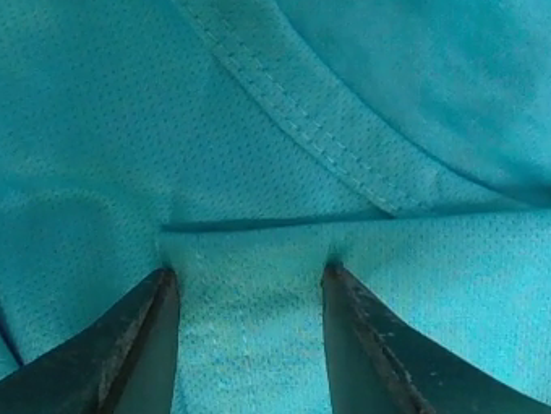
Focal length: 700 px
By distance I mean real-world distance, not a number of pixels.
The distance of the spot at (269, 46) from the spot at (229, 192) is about 3.0 centimeters.
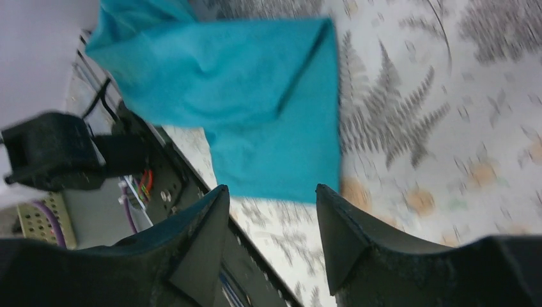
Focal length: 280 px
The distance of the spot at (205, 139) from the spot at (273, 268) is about 16.8 centimeters.
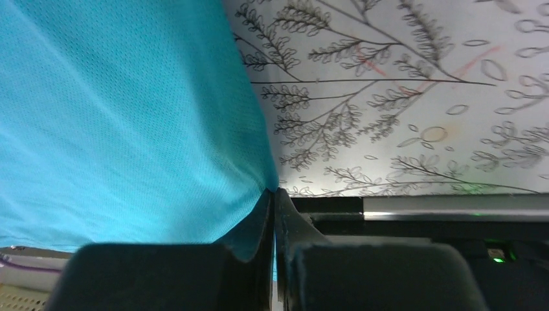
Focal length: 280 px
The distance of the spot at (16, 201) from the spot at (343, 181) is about 26.8 centimeters.
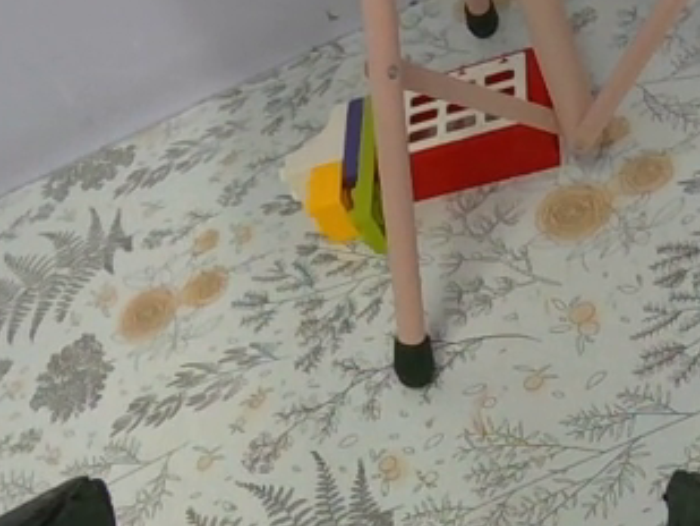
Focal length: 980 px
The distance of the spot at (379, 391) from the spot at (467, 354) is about 4.8 centimeters.
